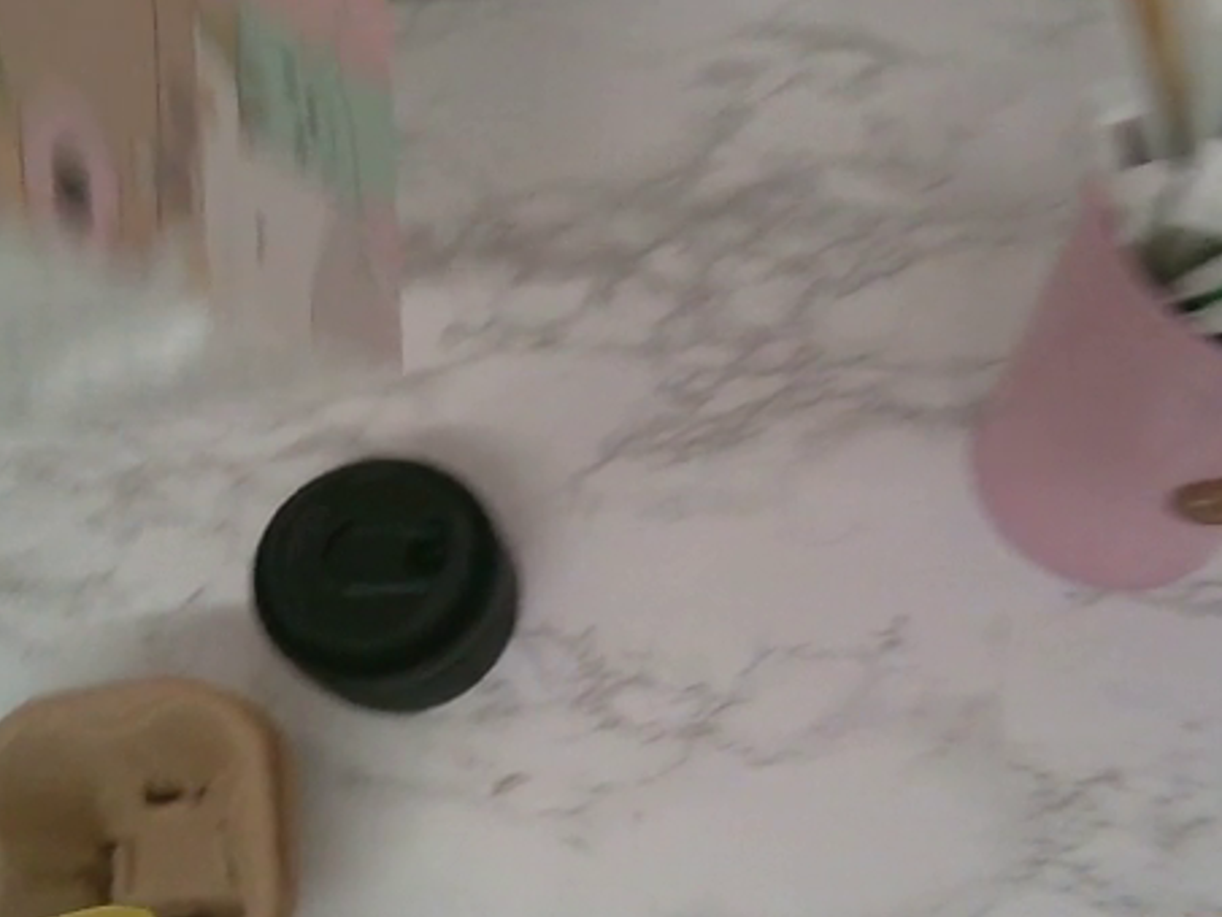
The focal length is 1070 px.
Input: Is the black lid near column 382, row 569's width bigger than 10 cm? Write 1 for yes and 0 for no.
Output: 0
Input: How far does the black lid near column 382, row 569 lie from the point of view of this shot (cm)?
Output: 36.5 cm
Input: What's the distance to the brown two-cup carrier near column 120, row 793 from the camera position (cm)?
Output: 37.2 cm
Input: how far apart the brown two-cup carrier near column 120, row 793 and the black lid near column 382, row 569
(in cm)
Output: 12.4 cm
